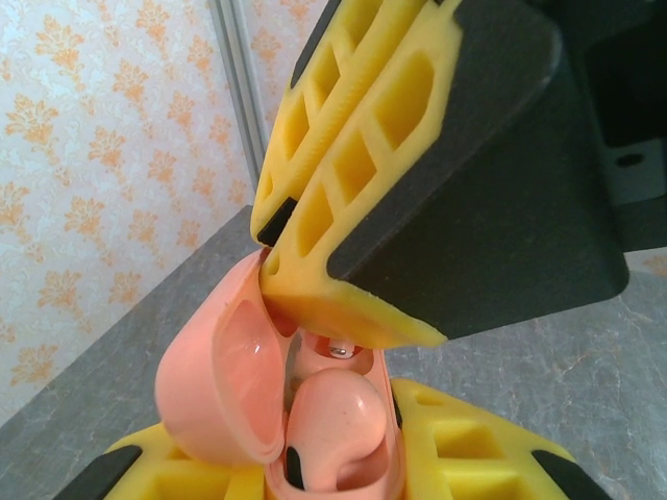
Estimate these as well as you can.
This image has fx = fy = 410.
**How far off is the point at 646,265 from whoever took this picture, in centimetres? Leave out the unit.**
60.8

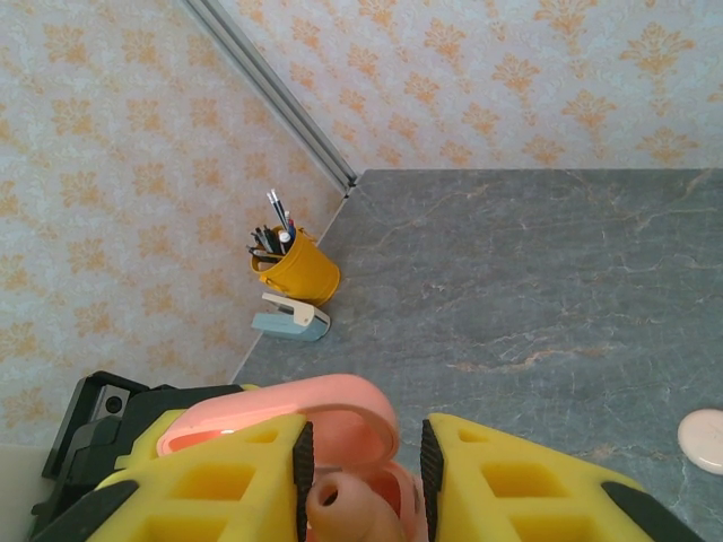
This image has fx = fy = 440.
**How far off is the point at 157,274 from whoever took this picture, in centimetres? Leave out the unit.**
70.3

